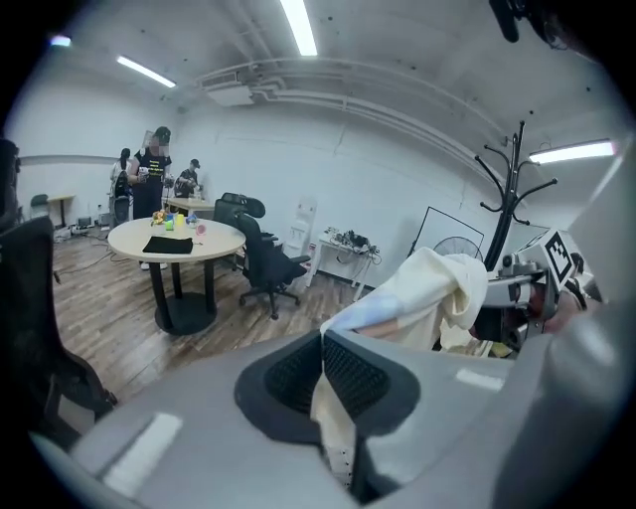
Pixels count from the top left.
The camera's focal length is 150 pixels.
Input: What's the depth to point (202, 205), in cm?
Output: approximately 194.0 cm
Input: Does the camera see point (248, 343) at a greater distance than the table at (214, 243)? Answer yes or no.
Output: yes
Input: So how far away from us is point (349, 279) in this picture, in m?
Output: approximately 2.681 m
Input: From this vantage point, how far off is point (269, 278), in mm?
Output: approximately 1260 mm
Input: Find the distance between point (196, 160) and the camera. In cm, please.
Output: approximately 215.8 cm
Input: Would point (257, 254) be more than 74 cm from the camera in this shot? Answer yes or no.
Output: yes
